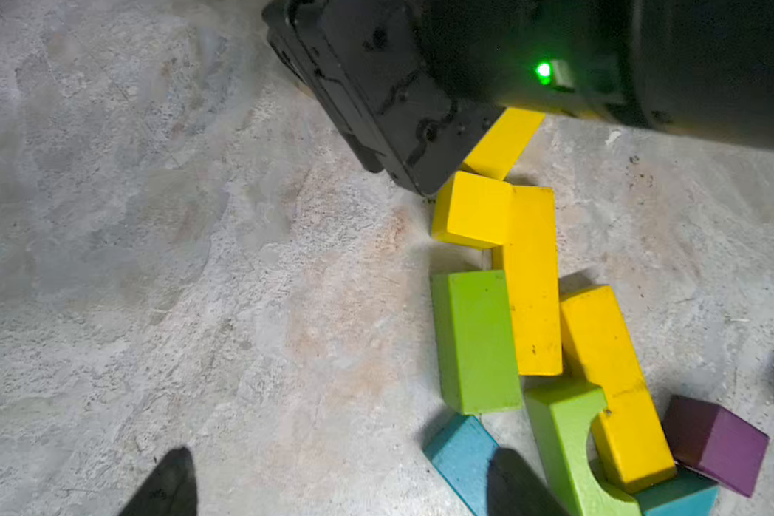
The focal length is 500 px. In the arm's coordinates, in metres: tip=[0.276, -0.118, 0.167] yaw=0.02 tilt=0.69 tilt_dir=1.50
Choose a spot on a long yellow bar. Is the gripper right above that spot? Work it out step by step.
Long yellow bar: pixel (531, 284)
Where the gripper would land: (315, 364)
Gap right in the picture ≈ 0.110 m
Gap up in the picture ≈ 0.038 m
Picture right, in the arm's axes = (cos(yaw), sin(yaw)) = (cos(0.02), sin(0.02)) = (1.000, 0.020)
Picture up, in the arm's axes = (-sin(yaw), cos(yaw)) = (-0.020, 1.000)
Move = gap right × picture right + gap up × picture up = 0.110 × (1.000, 0.020) + 0.038 × (-0.020, 1.000) = (0.109, 0.040) m
Target = tip + move = (0.276, -0.118) + (0.109, 0.040) = (0.385, -0.078) m
Distance to move = √(0.109² + 0.040²) = 0.116 m
Lined up (within 0.02 m)? 0.116 ≥ 0.02, so no
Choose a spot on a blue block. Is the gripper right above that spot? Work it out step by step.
Blue block: pixel (456, 449)
Where the gripper would land: (315, 364)
Gap right in the picture ≈ 0.067 m
Gap up in the picture ≈ -0.035 m
Picture right, in the arm's axes = (cos(yaw), sin(yaw)) = (cos(0.02), sin(0.02)) = (1.000, 0.020)
Picture up, in the arm's axes = (-sin(yaw), cos(yaw)) = (-0.020, 1.000)
Move = gap right × picture right + gap up × picture up = 0.067 × (1.000, 0.020) + (-0.035) × (-0.020, 1.000) = (0.068, -0.034) m
Target = tip + move = (0.276, -0.118) + (0.068, -0.034) = (0.344, -0.152) m
Distance to move = √(0.068² + (-0.034)²) = 0.076 m
Lined up (within 0.02 m)? 0.076 ≥ 0.02, so no
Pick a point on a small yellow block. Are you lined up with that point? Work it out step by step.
Small yellow block: pixel (473, 209)
Where the gripper would land: (315, 364)
Gap right in the picture ≈ 0.075 m
Gap up in the picture ≈ 0.071 m
Picture right, in the arm's axes = (cos(yaw), sin(yaw)) = (cos(0.02), sin(0.02)) = (1.000, 0.020)
Picture up, in the arm's axes = (-sin(yaw), cos(yaw)) = (-0.020, 1.000)
Move = gap right × picture right + gap up × picture up = 0.075 × (1.000, 0.020) + 0.071 × (-0.020, 1.000) = (0.074, 0.072) m
Target = tip + move = (0.276, -0.118) + (0.074, 0.072) = (0.350, -0.046) m
Distance to move = √(0.074² + 0.072²) = 0.103 m
Lined up (within 0.02 m)? 0.103 ≥ 0.02, so no
